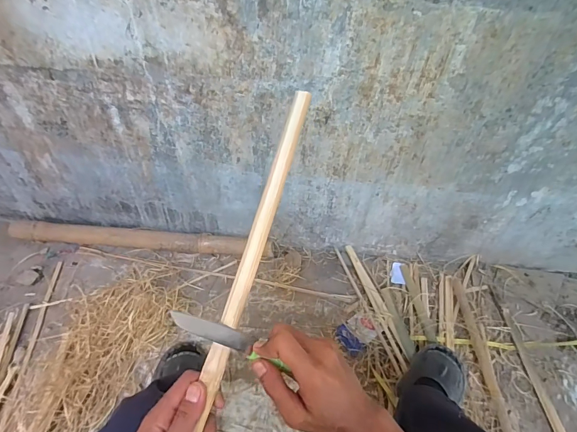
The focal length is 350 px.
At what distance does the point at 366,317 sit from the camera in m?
1.074

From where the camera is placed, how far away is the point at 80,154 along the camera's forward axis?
3.456ft

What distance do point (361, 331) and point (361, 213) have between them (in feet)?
1.186

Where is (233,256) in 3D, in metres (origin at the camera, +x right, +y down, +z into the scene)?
(-0.188, 0.140, 1.233)

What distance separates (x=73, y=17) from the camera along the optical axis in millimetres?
761

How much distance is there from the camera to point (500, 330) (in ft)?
3.526

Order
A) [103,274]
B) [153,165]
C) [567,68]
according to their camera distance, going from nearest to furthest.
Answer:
[567,68] → [153,165] → [103,274]

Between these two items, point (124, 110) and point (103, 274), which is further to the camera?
point (103, 274)

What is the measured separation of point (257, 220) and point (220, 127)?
1.972ft

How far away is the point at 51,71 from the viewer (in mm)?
857

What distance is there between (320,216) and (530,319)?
74.5cm

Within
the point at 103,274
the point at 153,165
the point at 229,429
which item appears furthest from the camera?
the point at 103,274

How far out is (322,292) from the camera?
45.92 inches

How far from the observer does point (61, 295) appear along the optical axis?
1116 mm

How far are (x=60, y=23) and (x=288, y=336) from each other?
0.847m

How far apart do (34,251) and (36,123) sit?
0.474m

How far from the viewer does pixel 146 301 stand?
1012 mm

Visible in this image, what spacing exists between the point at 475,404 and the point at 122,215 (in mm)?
1226

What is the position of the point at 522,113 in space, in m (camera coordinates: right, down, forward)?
(0.557, -0.243, 0.824)

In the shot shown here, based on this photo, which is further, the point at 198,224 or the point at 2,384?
the point at 198,224

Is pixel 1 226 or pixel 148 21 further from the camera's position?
pixel 1 226

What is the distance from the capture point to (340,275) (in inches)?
46.82

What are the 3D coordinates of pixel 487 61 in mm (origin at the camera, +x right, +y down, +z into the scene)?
(430, -333, 748)
